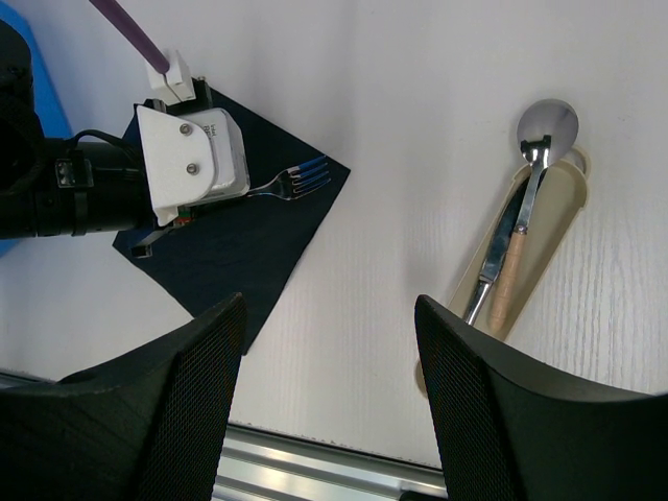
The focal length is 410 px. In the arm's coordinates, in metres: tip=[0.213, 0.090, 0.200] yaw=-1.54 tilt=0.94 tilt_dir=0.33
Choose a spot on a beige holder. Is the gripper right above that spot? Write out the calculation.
Beige holder: pixel (572, 193)
Going straight down, the gripper lands at: (422, 275)
Error right in the image ≈ 0.105 m
Error up in the image ≈ 0.059 m
Image right, in the arm's axes = (cos(yaw), sin(yaw)) = (cos(-1.54), sin(-1.54)) = (0.031, -1.000)
Image up, in the arm's axes = (-sin(yaw), cos(yaw)) = (1.000, 0.031)
Move = error right · image right + error up · image up = 0.105 · (0.031, -1.000) + 0.059 · (1.000, 0.031) = (0.062, -0.103) m
Goal = tip + move = (0.213, 0.090) + (0.062, -0.103) = (0.275, -0.013) m
Length of the move = √(0.062² + (-0.103)²) = 0.120 m
Lined up (within 0.02 m)? 0.120 ≥ 0.02, so no
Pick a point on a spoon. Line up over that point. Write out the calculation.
Spoon: pixel (546, 125)
Going straight down, the gripper lands at: (422, 275)
Error right in the image ≈ 0.088 m
Error up in the image ≈ 0.106 m
Image right, in the arm's axes = (cos(yaw), sin(yaw)) = (cos(-1.54), sin(-1.54)) = (0.031, -1.000)
Image up, in the arm's axes = (-sin(yaw), cos(yaw)) = (1.000, 0.031)
Move = error right · image right + error up · image up = 0.088 · (0.031, -1.000) + 0.106 · (1.000, 0.031) = (0.109, -0.085) m
Goal = tip + move = (0.213, 0.090) + (0.109, -0.085) = (0.322, 0.005) m
Length of the move = √(0.109² + (-0.085)²) = 0.138 m
Lined up before the move (within 0.02 m)? 0.138 ≥ 0.02, so no
